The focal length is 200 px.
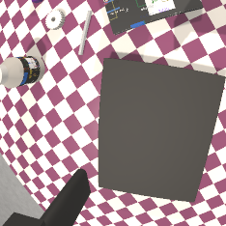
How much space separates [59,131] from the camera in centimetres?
37.2

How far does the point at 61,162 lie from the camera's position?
0.391 meters

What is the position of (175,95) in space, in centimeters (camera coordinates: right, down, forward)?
(8.7, -2.6, 26.7)

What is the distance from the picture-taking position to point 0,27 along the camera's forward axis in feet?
1.184

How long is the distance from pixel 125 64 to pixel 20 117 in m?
0.254

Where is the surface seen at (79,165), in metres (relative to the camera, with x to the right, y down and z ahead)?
(-0.069, 0.100, 0.379)

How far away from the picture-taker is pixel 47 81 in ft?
1.158

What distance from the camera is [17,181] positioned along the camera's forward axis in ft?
5.156

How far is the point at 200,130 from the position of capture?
26.8 centimetres

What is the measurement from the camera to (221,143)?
0.941 feet

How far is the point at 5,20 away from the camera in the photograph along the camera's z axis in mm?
354
